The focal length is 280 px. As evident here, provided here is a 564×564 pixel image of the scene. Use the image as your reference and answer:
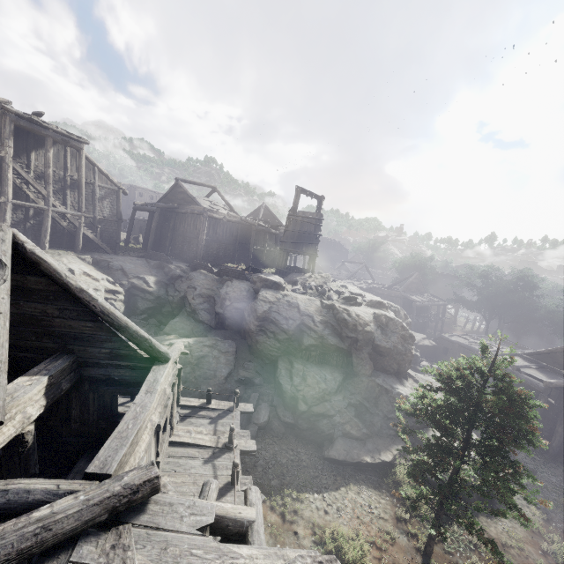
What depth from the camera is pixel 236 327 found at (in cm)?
1977

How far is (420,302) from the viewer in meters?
39.0

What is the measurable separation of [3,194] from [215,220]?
51.5 feet

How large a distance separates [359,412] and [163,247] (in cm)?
2597

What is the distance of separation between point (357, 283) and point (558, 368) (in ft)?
84.6

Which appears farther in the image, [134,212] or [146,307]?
[134,212]

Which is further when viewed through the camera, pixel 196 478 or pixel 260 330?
pixel 260 330

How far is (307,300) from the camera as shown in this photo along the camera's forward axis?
61.2 feet

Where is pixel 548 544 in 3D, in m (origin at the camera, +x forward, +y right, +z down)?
(11.68, 11.04, 10.86)

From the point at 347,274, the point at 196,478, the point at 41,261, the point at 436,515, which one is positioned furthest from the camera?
the point at 347,274

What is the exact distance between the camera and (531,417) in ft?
26.9

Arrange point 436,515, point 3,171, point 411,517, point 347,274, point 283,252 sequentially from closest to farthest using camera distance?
point 436,515, point 411,517, point 3,171, point 283,252, point 347,274

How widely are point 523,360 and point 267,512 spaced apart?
21513 mm

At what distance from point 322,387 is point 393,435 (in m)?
4.39

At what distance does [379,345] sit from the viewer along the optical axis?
16.7 m

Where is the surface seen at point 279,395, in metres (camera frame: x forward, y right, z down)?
(15.79, -0.12, 6.34)

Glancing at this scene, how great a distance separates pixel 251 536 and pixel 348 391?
12.7 metres

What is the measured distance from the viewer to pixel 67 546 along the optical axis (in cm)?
332

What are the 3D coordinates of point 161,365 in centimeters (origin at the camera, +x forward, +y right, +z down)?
(797, -340, 235)

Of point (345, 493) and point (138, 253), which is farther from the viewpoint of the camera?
point (138, 253)

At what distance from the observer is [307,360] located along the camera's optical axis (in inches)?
664

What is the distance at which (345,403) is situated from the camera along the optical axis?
15398 millimetres

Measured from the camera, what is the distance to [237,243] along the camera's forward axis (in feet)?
106
